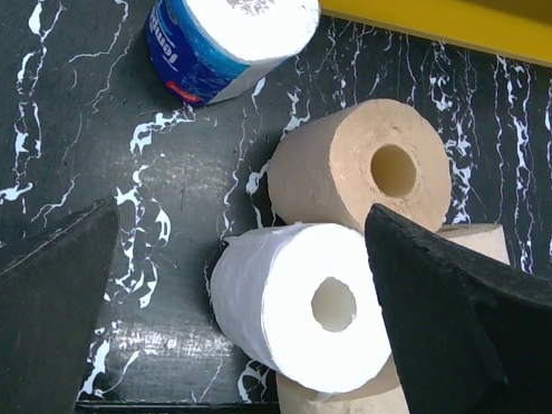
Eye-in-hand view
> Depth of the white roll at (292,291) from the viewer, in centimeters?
around 28.2 cm
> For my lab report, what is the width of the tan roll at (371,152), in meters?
around 0.090 m
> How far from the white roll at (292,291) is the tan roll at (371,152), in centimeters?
around 11.5 cm
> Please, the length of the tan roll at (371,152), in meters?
around 0.144 m
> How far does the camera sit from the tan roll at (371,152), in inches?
around 12.5 in
